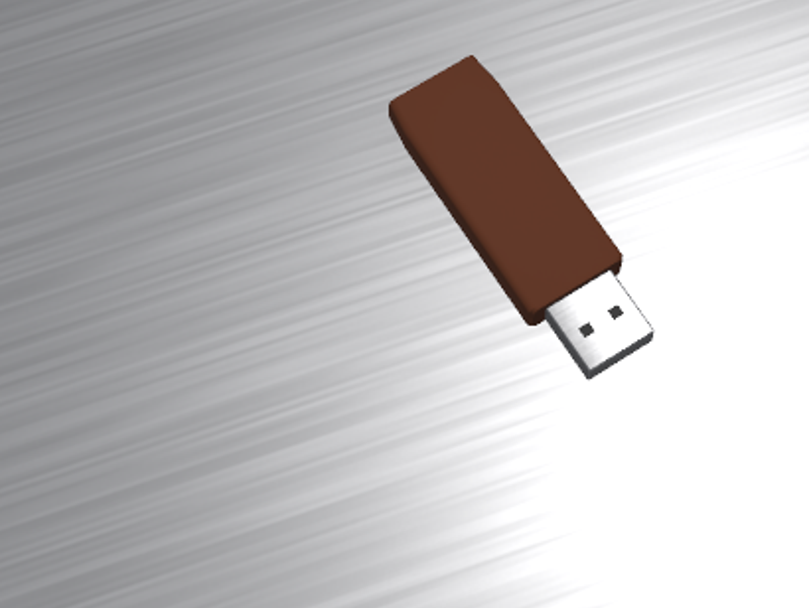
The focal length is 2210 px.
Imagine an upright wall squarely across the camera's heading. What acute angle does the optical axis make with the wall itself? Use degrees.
about 20°
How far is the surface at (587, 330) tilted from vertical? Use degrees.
about 90°
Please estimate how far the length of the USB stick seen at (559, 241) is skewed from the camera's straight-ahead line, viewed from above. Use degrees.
about 28°
